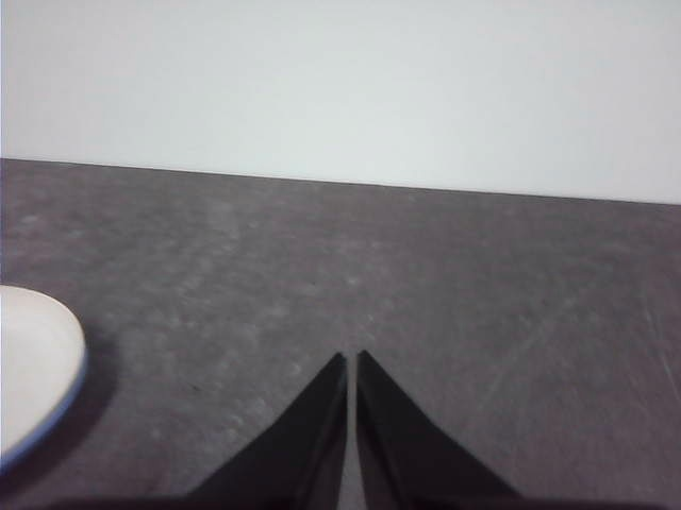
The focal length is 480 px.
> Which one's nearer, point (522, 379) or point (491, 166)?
point (522, 379)
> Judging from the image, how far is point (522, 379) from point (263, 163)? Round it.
roughly 51 cm
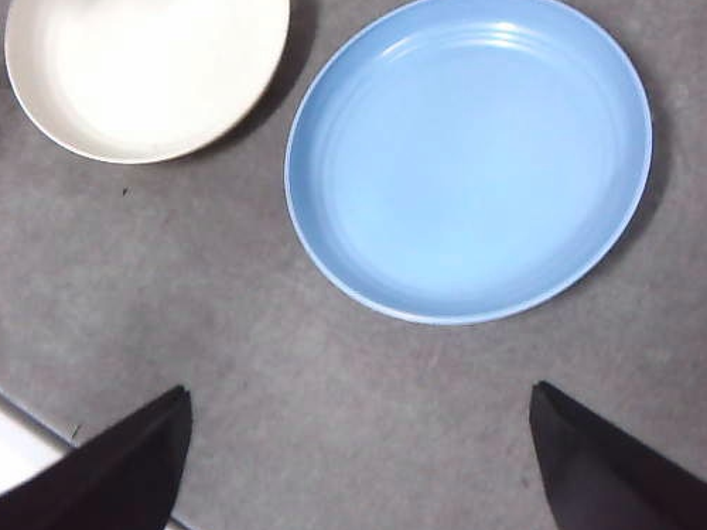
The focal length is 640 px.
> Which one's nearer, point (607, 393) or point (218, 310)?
point (607, 393)
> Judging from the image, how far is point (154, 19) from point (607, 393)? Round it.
roughly 40 cm
